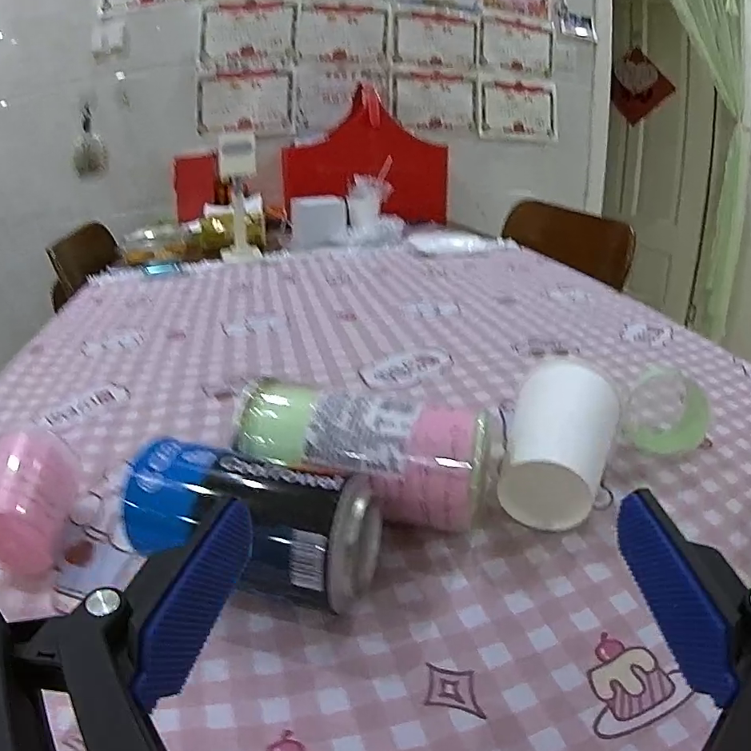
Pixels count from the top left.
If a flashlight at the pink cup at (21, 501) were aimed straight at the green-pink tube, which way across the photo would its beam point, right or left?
right
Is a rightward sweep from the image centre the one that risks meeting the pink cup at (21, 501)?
no
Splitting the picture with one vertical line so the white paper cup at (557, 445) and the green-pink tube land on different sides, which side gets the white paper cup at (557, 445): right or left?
right
